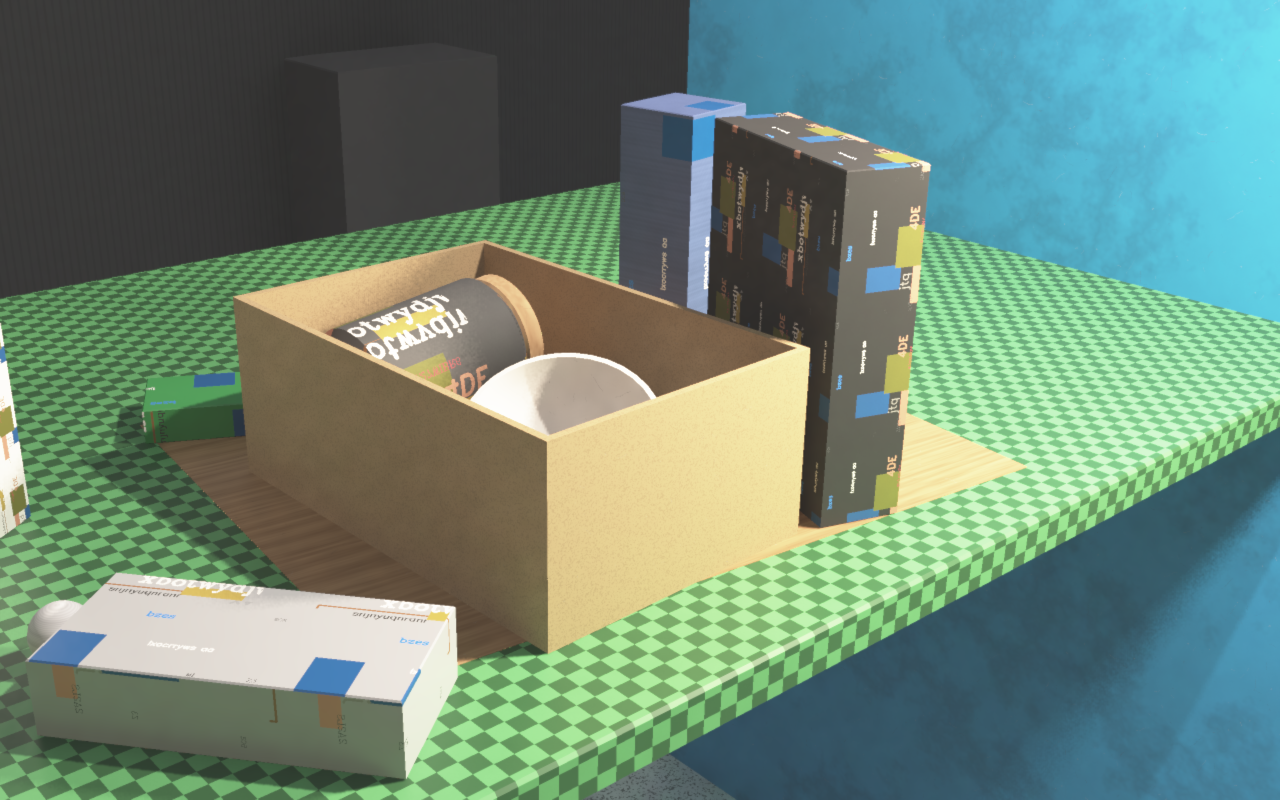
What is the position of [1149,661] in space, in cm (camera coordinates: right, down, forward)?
(51.8, 26.6, 144.5)

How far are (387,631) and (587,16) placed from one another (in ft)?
13.880

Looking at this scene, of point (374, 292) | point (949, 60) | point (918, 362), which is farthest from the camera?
point (949, 60)

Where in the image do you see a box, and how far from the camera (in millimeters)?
[248, 674], 639 millimeters

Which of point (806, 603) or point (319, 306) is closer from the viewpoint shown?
point (806, 603)

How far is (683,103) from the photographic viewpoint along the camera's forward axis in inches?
43.96

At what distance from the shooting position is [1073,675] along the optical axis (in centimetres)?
152.1

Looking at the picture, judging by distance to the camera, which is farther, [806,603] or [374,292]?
[374,292]

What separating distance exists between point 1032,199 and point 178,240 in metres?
2.749

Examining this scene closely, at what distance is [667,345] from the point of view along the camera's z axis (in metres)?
0.900

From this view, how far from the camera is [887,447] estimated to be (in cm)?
87.1

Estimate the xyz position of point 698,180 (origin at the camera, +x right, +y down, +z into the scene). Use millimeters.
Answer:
(45, -169, 1096)

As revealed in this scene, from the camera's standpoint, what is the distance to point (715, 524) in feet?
2.642

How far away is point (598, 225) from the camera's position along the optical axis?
1.518 m

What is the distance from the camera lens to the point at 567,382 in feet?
2.842

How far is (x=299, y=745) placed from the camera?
0.640 m

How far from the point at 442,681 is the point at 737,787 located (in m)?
1.405

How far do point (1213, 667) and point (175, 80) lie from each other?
2943 mm
